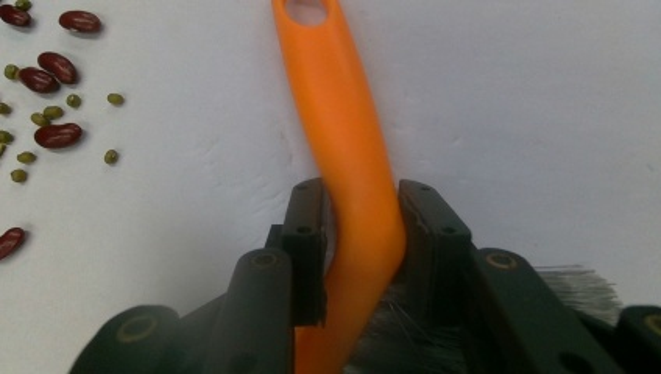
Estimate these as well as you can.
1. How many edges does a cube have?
A cube has 12 edges.
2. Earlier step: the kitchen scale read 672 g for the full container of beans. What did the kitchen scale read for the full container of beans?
The scale read 672 g.
3. How far back from the lens is the orange brush at (343,133)? In millimetres, please. Digits only.
87
4. What is the range offset of the spot at pixel (374,52) behind the spot at pixel (374,289)? In millimetres, please. Digits only.
39
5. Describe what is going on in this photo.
A dark gripper has its jaws around the orange handle of a brush, with grey bristles partly visible behind the gripper. Dark red beans and smaller green beans are scattered on the white surface at the left.
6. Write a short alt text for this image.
A robot gripper holds an orange-handled brush over a white surface with scattered beans.
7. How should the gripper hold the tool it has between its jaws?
Firmly, by the handle.
